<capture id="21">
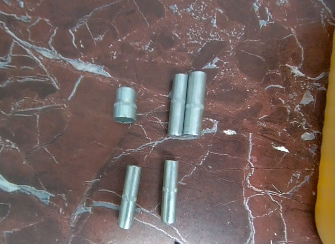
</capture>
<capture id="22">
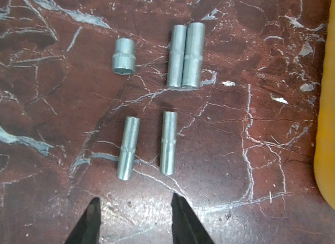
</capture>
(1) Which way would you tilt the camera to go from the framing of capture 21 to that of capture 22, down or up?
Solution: Down
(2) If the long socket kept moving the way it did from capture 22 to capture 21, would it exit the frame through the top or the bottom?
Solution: The bottom
